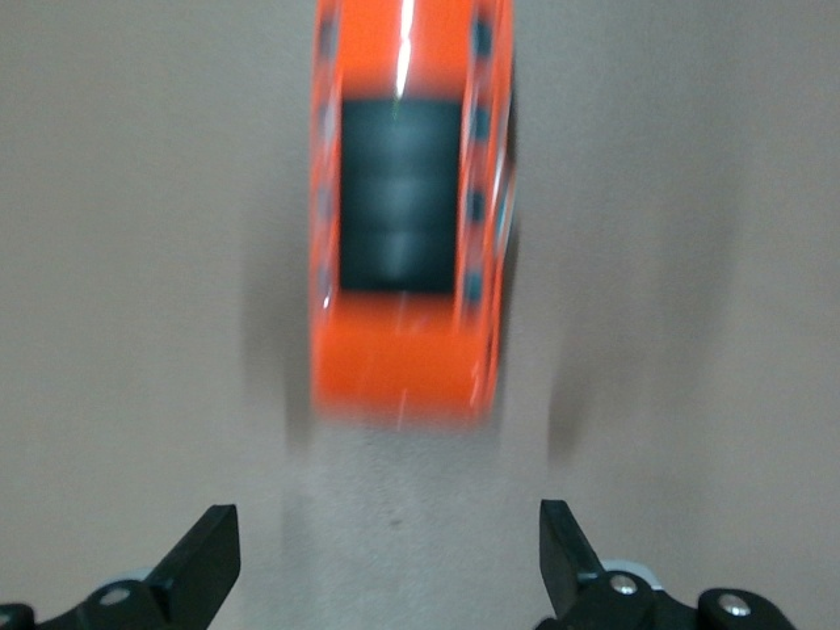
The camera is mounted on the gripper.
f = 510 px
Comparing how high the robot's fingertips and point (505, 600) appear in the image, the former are higher.
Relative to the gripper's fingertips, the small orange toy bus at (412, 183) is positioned 0.8 cm to the right, 9.9 cm up and 3.1 cm back.
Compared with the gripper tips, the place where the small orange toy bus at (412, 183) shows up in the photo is higher.
